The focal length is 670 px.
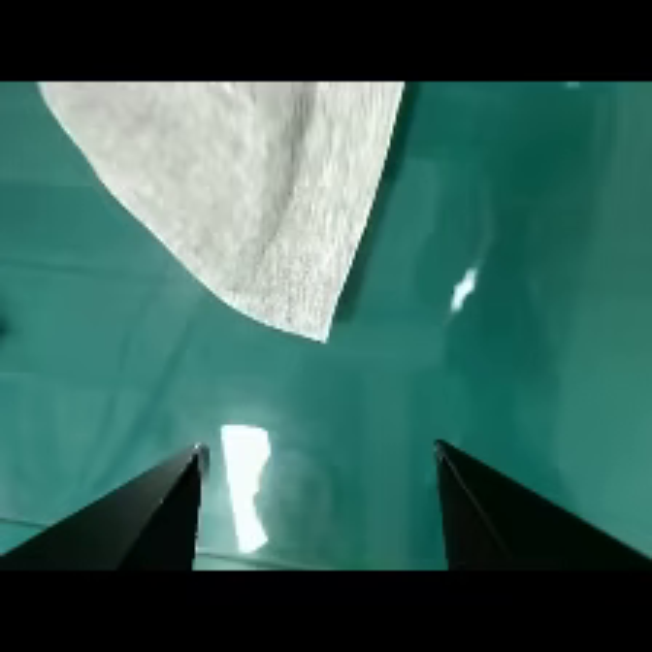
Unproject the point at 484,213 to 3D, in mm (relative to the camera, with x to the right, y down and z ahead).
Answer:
(73, -54, 243)

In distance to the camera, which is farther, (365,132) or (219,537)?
(219,537)

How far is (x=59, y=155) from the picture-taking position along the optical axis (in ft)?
0.856

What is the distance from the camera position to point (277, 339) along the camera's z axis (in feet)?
0.949

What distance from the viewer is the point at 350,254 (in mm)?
251

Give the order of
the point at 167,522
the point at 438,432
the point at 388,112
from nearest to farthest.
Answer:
the point at 167,522 < the point at 388,112 < the point at 438,432

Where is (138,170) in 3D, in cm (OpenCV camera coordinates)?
(-5.1, -6.8, 23.6)

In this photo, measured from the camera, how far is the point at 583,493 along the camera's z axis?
304 mm

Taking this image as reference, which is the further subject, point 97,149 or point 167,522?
point 97,149

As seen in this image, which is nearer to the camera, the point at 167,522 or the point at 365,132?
the point at 167,522

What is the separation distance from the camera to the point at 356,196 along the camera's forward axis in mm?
236

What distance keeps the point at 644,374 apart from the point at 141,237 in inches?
8.25

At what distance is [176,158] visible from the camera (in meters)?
0.231

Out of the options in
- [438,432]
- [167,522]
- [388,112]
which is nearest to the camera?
[167,522]

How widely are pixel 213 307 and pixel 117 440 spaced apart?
99 mm

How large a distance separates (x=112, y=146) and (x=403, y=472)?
0.193 m

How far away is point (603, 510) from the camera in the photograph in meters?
0.308

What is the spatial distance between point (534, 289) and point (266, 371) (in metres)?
0.117

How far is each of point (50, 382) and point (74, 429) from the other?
2.9 cm

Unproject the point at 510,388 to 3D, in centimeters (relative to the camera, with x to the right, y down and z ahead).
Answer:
(9.6, 1.1, 28.1)

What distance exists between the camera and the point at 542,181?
0.233m

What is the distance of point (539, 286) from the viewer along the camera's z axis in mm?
254

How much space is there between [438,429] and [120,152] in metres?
0.177
